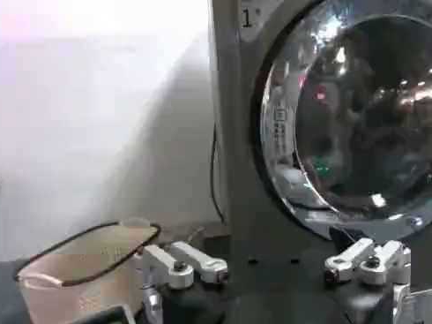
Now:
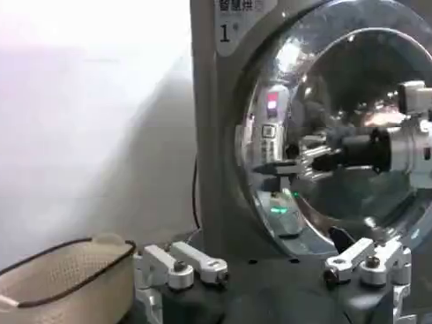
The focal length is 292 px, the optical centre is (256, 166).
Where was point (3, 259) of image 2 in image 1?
[37, 243]
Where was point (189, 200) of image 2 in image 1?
[208, 184]
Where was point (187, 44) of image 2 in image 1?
[200, 28]
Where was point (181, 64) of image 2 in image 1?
[195, 50]
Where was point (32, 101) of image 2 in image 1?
[52, 91]
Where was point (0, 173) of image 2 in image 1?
[28, 162]
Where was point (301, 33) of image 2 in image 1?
[321, 18]
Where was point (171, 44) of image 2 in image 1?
[184, 28]
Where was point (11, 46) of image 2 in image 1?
[30, 37]
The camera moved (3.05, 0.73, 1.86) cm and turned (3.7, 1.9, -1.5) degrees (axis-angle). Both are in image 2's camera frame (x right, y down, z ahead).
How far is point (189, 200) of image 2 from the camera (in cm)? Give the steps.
Same point in image 1: (208, 184)
Lens distortion: small
Without the rotation = (208, 184) rotated by (-3.7, -1.9, 1.5) degrees = (197, 202)
Disparity in x = 197 − 189 = 8 px, too small to triangulate
Depth by eye ≈ 131.7 cm
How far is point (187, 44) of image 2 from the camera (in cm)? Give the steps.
Same point in image 1: (200, 28)
Lens distortion: small
Without the rotation = (200, 28) rotated by (-3.7, -1.9, 1.5) degrees = (195, 48)
Disparity in x = 195 − 187 = 8 px, too small to triangulate
Depth by eye ≈ 121.5 cm
